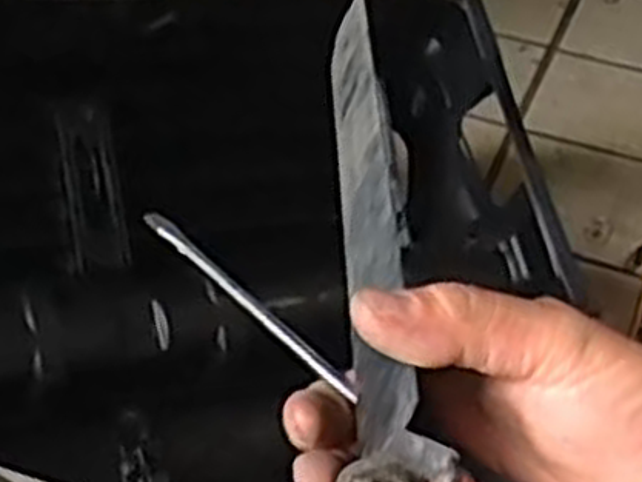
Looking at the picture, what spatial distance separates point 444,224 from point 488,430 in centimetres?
77.6

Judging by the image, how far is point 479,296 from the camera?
328 mm

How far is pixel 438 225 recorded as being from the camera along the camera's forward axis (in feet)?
3.757

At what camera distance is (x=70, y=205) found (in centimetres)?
99.6

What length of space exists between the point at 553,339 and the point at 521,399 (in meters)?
0.023

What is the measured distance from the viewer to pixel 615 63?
1683 millimetres

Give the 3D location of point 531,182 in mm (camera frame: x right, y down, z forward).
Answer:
(196, -55, 1073)

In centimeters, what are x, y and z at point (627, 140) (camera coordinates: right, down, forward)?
(40.3, -13.2, 152.5)

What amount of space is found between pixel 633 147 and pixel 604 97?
116mm

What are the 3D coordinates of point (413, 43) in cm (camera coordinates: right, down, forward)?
(9.7, -21.1, 121.9)

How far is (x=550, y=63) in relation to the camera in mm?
1675

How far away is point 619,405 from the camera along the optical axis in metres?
0.329

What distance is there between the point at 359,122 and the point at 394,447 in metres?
0.175

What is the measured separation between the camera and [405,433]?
0.321 metres

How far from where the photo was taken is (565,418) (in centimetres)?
33.1

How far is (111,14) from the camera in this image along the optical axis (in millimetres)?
996
